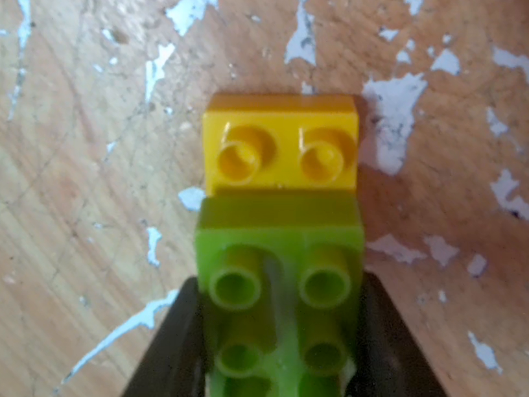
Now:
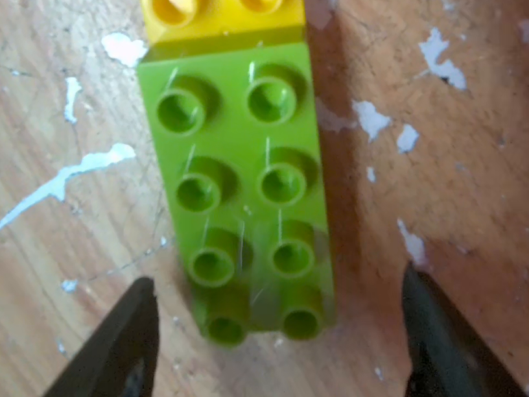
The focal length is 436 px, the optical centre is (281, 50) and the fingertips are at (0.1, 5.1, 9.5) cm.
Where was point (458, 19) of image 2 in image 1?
out of view
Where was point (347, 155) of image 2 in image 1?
[419, 281]
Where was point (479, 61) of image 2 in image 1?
out of view
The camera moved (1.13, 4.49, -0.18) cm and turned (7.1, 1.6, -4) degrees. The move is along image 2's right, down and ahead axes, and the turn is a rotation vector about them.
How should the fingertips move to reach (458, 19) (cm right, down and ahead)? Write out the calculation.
Same point in image 1: out of view, so can't triangulate
Depth by eye: about 9.7 cm
Right of the camera = (x - centre x) * depth / focal length = (458 - 281) * 9.7 / 436 = 3.9 cm
Down from the camera = (y - centre y) * depth / focal length = (19 - 50) * 9.7 / 436 = -0.7 cm
Offset = (right, down, depth) - fingertips = (3.9, -0.7, 9.7) - (0.1, 5.1, 9.5) = (3.8, -5.8, 0.2) cm
Between the fingers? no
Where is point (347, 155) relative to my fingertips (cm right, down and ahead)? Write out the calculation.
Same point in image 1: (419, 281)
Lens distortion: small
Without the rotation = (419, 281) rotated by (-7.1, -1.6, 4) degrees = (397, 363)
Parallax in y = 363 - 155 = 208 px
Pixels from centre = 363 - 50 = 313 px
Depth = (focal length * move down - pixels from centre * move ahead) / parallax = (436 * 4.49 - 313 * (-0.18)) / 208 = (1957.64 - (-56.34)) / 208 = 2013.98 / 208 = 9.7 cm
Right of the camera = (x - centre x) * depth / focal length = (347 - 281) * 9.7 / 436 = 1.5 cm
Down from the camera = (y - centre y) * depth / focal length = (155 - 50) * 9.7 / 436 = 2.3 cm
Offset = (right, down, depth) - fingertips = (1.5, 2.3, 9.7) - (0.1, 5.1, 9.5) = (1.4, -2.8, 0.2) cm
Between the fingers? no
